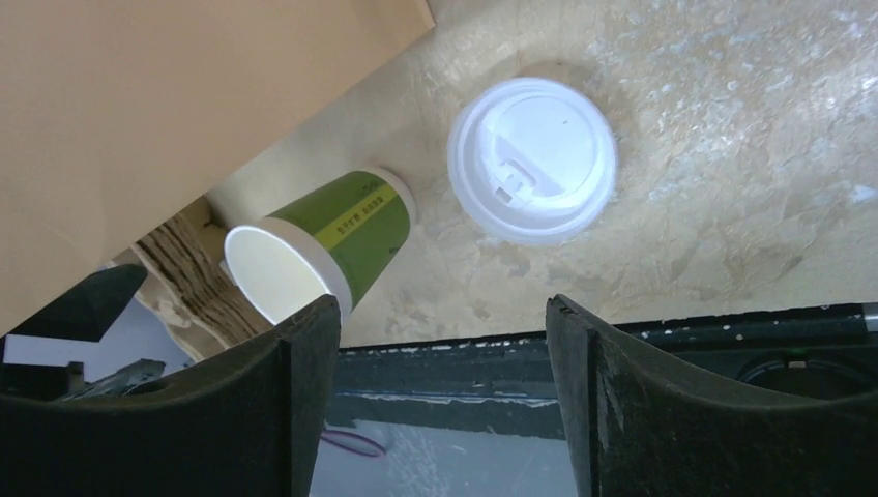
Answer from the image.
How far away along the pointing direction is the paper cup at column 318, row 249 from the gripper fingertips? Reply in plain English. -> Counting only the direction the gripper points, the paper cup at column 318, row 249 is ahead of the jaw tips by 7.6 cm.
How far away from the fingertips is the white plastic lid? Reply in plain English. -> The white plastic lid is located 14.0 cm from the end effector's fingertips.
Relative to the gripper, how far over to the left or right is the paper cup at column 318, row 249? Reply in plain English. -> To be in line with the paper cup at column 318, row 249, the fingertips should slide 6.9 cm to the left.
